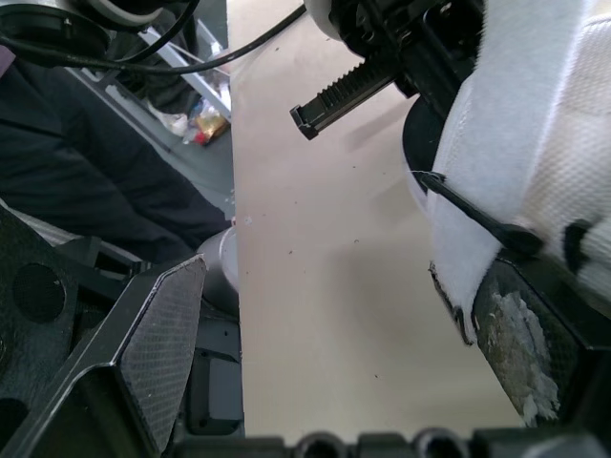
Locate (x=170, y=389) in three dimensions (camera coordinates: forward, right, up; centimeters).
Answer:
(7.6, -2.8, -3.2)

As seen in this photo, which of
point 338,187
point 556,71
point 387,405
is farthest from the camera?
point 338,187

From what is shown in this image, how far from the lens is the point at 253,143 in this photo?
23.2 centimetres

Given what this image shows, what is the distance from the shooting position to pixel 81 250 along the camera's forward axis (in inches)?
23.72

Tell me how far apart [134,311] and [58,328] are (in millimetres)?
153

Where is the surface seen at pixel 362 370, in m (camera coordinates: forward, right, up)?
(0.140, 0.021, -0.052)

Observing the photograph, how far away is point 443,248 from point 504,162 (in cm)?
3.0

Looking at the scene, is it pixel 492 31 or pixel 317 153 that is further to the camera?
pixel 317 153

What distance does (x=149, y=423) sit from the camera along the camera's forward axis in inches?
2.61

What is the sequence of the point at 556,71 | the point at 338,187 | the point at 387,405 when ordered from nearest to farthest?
the point at 556,71
the point at 387,405
the point at 338,187

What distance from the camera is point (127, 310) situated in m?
0.069

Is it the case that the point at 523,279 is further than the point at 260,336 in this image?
No

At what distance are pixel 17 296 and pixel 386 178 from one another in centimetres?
17.7

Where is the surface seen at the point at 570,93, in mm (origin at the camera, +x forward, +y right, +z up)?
(63, 45, 24)

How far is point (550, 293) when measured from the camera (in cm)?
6.3

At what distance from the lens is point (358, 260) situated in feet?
0.531

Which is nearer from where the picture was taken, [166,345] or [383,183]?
[166,345]

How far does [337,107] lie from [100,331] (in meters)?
0.112

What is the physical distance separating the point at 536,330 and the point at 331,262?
108 mm

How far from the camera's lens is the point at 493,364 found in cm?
8.0

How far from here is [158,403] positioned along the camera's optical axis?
0.229 ft

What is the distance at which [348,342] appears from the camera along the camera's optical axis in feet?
0.486

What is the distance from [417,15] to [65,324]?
8.22 inches
